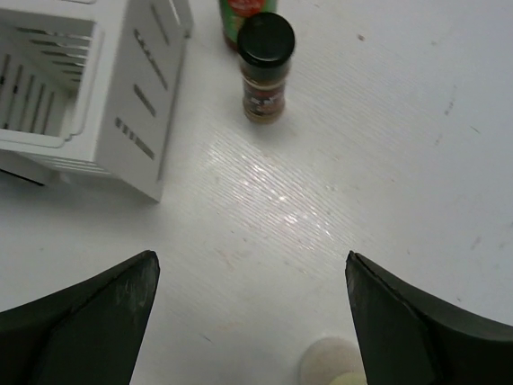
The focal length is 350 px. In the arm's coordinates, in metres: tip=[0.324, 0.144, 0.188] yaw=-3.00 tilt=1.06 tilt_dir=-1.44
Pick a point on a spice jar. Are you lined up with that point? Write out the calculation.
Spice jar: pixel (267, 40)
Spot straight below the gripper: (255, 271)
Offset right in the image ≈ 0.006 m
Offset up in the image ≈ 0.152 m
Image right, in the arm's axes = (cos(yaw), sin(yaw)) = (cos(-3.00), sin(-3.00)) = (-0.990, -0.141)
Image up, in the arm's axes = (-sin(yaw), cos(yaw)) = (0.141, -0.990)
Move = offset right · image right + offset up · image up = 0.006 · (-0.990, -0.141) + 0.152 · (0.141, -0.990) = (0.015, -0.151) m
Goal = tip + move = (0.324, 0.144) + (0.015, -0.151) = (0.339, -0.007) m
Distance to move = √(0.015² + (-0.151)²) = 0.152 m
Lined up (within 0.02 m)? 0.152 ≥ 0.02, so no
